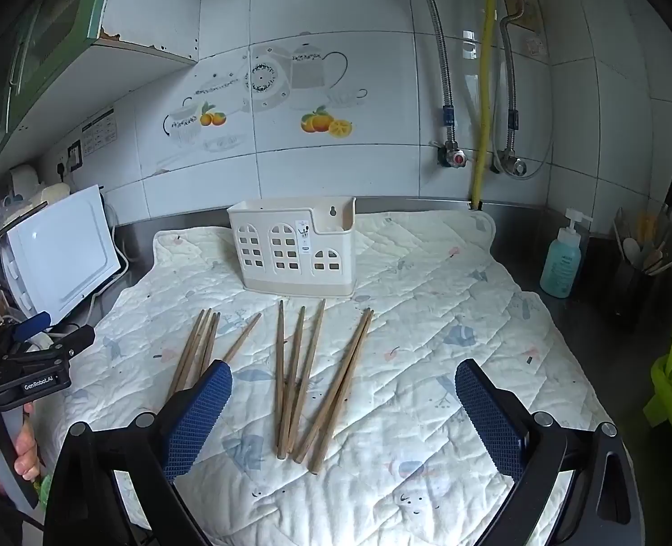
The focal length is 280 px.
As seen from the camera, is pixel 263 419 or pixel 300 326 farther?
pixel 300 326

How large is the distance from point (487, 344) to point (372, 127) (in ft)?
1.417

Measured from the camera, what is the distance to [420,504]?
0.487 ft

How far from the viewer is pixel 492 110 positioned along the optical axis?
414 millimetres

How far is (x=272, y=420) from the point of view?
237 mm

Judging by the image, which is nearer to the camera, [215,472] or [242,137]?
[215,472]

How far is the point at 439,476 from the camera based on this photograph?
0.168 meters

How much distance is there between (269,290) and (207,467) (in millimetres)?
299

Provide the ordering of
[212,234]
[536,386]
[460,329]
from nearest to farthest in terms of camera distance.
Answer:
[536,386]
[460,329]
[212,234]

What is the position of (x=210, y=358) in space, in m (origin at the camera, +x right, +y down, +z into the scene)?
(-0.161, 0.107, 0.314)

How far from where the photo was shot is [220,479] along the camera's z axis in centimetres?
17.5

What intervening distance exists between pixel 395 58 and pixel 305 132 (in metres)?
0.238

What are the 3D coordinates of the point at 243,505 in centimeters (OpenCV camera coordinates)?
(-7.6, 18.5, 15.4)

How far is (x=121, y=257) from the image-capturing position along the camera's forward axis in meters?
0.615

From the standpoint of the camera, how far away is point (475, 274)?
462 mm

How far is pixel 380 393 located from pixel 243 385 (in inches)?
5.83

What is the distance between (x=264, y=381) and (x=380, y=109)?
49.9cm

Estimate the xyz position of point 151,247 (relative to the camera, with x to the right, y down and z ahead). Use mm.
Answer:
(-493, -73, 619)

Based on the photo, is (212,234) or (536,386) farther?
(212,234)

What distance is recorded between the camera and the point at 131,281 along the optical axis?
0.560m

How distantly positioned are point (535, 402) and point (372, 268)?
35.4cm

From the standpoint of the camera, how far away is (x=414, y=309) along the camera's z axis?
1.257ft

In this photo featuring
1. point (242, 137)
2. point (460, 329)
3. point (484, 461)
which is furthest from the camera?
point (242, 137)
